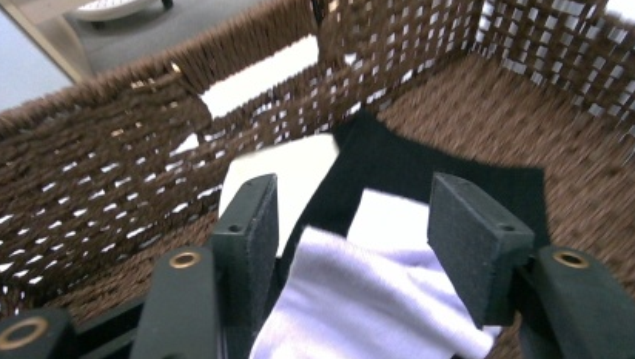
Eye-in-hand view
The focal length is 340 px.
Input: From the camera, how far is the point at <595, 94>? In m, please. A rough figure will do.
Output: 0.22
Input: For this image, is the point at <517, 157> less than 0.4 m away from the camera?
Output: Yep
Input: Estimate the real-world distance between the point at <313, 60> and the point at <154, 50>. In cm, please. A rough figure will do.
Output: 152
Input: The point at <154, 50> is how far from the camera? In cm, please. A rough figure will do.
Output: 146
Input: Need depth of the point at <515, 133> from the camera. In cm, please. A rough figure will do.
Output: 24
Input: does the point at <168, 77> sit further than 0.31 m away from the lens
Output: Nope
